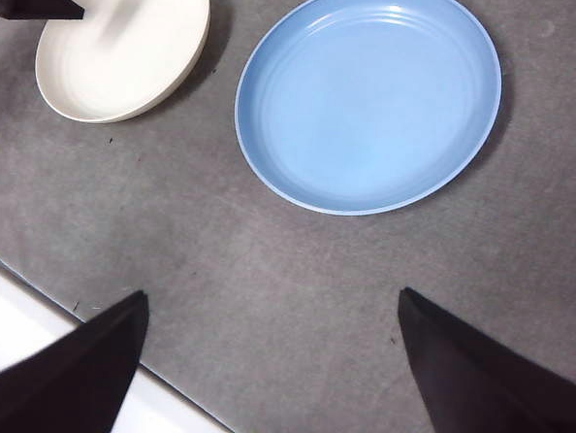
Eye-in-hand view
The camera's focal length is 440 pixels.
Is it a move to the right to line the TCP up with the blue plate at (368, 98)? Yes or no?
Yes
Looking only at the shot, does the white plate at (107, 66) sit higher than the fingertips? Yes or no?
Yes.
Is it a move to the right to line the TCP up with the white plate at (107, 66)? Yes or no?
No
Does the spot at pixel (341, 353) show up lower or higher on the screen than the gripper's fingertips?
The spot at pixel (341, 353) is lower in the image.
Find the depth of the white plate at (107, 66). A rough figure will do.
It's roughly 45 centimeters from the lens.
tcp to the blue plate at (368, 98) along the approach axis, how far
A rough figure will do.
It's 25 centimeters.
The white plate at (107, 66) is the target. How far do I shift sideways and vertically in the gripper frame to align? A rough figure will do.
It's 17 centimeters left and 4 centimeters up in the gripper's frame.
